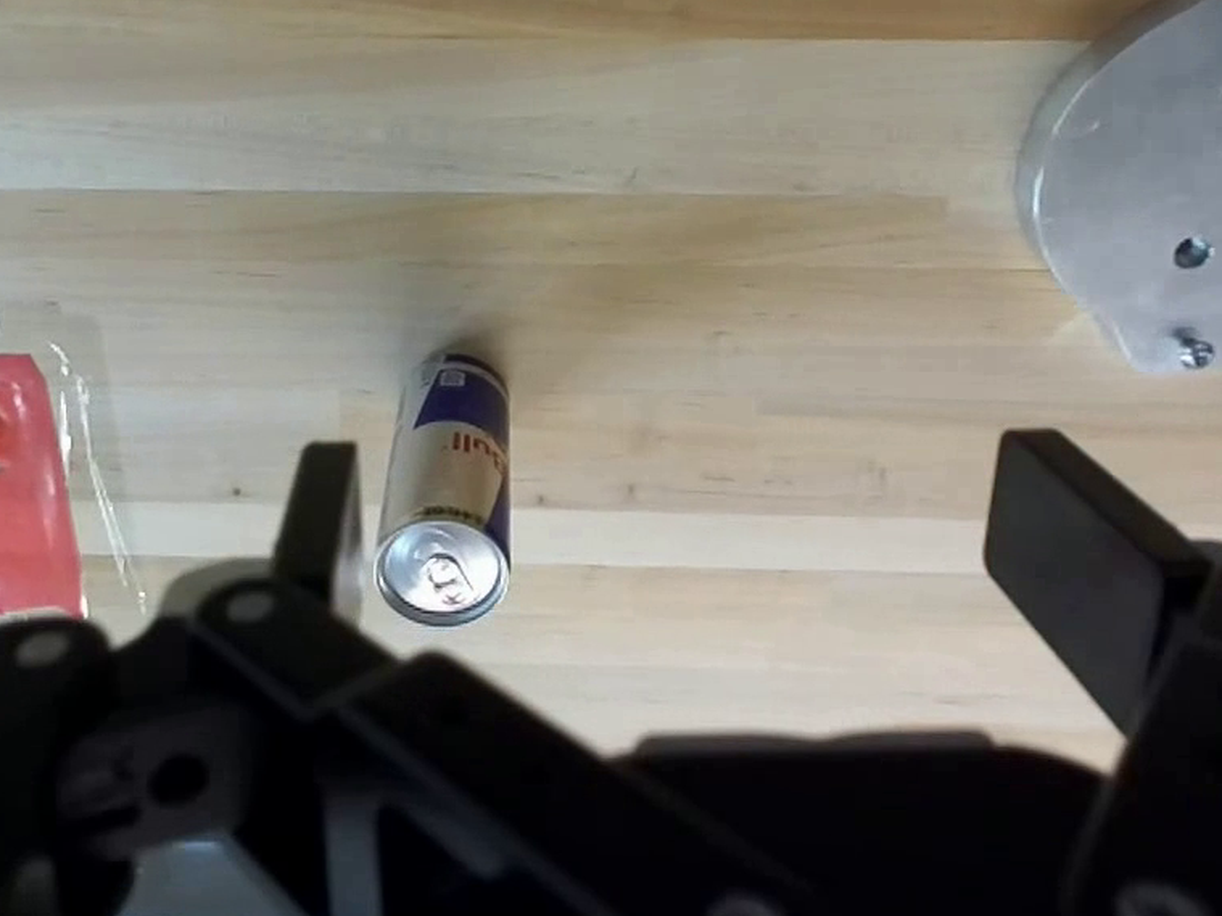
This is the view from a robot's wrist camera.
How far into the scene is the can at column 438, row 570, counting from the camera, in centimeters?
Looks like 44.6 centimeters.

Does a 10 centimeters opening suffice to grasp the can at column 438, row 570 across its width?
Yep.

